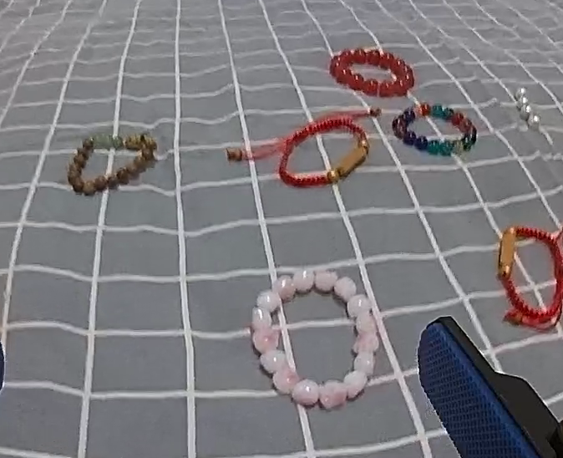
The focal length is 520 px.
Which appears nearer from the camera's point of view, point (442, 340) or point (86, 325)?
point (442, 340)

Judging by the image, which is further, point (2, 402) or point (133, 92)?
point (133, 92)

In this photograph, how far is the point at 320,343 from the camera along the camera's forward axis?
9.84 inches

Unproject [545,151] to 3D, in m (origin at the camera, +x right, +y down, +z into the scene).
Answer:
(0.210, -0.056, 0.364)

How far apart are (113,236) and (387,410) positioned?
18.1 cm

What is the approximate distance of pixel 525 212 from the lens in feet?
1.050

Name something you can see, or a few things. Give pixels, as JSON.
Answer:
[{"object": "pink bead bracelet", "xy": [315, 338]}]

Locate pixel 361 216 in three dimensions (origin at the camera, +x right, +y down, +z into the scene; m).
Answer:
(0.048, -0.007, 0.310)

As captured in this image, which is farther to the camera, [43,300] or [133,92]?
[133,92]

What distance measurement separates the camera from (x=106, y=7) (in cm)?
56.4

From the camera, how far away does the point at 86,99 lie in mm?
388

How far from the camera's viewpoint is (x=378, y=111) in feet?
1.279

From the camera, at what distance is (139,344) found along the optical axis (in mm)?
243

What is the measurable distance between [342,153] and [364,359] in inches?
6.26

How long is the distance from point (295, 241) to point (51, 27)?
422 millimetres

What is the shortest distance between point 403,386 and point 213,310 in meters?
0.104

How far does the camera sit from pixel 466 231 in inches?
12.07

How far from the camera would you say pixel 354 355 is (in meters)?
0.244
